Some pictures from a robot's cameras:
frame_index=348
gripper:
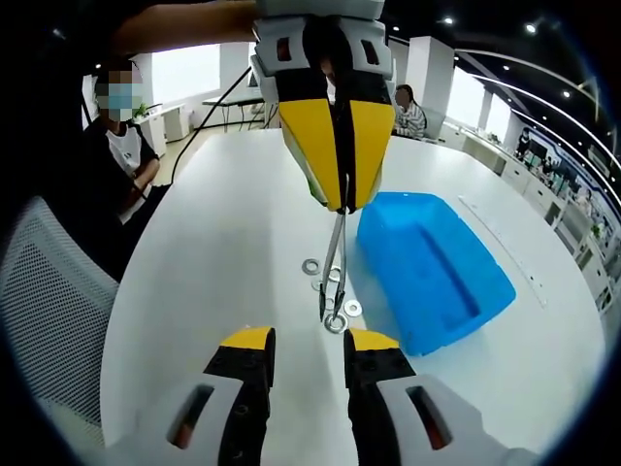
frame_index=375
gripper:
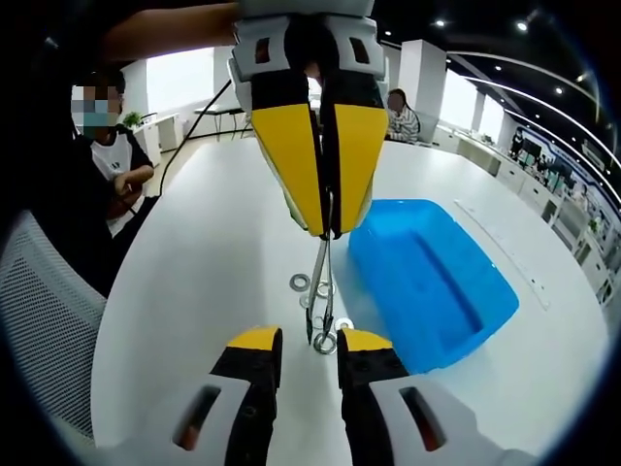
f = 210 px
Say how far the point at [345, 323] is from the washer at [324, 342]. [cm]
2.5 centimeters.
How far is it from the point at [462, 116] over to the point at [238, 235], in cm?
560.4 centimeters.
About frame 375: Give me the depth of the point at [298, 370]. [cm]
12.4 centimeters.
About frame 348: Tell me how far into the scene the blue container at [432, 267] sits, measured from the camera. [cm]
20.5 centimeters.
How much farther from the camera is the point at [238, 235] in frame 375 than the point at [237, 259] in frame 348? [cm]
3.1 centimeters.
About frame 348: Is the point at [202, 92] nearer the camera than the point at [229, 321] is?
No.
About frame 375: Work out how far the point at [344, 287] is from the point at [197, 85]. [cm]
459.4 centimeters.
